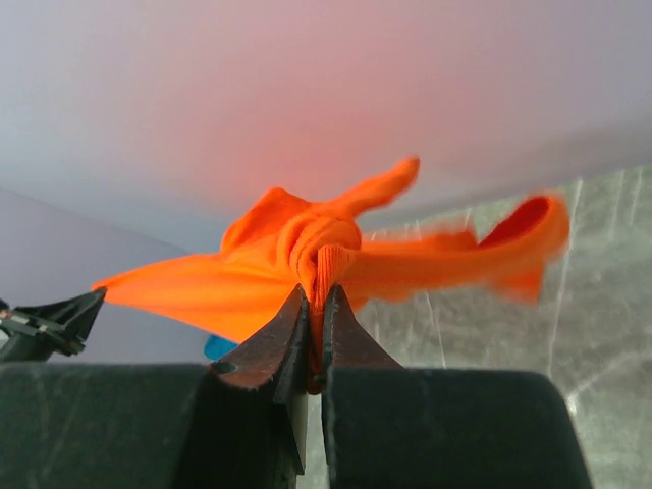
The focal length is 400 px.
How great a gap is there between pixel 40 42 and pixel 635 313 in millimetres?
677

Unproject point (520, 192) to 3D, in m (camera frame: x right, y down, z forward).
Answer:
(0.262, -0.071, 0.562)

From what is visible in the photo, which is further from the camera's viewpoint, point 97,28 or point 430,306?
point 430,306

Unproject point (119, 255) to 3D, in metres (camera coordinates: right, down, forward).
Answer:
(-0.467, 0.028, 0.866)

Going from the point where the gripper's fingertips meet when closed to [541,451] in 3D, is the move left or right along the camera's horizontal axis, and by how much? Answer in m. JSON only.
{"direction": "right", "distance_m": 0.021}

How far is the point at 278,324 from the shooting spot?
101mm

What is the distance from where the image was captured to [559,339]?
1.545 feet

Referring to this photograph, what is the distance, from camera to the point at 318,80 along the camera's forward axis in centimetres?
40.2

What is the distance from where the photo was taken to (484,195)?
57.8 centimetres

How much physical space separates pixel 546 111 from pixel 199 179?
48.1cm

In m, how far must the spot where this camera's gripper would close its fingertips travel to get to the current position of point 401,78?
0.308

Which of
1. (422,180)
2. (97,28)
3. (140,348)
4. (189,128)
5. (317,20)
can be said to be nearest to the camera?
(317,20)

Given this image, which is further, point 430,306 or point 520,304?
point 430,306

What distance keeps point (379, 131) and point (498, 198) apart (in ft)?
0.746

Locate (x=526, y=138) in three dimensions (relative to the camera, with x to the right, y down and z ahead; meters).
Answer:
(0.219, -0.119, 0.454)

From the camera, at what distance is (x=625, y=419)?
0.408 meters

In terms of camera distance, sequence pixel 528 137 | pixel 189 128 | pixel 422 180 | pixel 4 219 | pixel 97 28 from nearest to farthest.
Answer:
pixel 97 28, pixel 528 137, pixel 189 128, pixel 422 180, pixel 4 219

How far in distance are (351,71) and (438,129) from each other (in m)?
0.129

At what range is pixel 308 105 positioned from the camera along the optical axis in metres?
0.438

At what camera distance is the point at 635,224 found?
0.458 metres

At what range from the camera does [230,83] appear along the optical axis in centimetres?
41.6

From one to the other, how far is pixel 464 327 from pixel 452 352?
0.126 feet

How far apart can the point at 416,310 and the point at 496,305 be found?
123 millimetres

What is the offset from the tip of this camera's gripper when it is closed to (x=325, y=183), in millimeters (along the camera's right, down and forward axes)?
(-8, -105, 444)

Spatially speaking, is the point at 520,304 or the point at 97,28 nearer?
the point at 97,28

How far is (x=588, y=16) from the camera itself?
313 millimetres

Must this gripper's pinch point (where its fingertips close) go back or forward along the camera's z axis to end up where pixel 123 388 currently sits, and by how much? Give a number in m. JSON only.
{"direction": "back", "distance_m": 0.117}
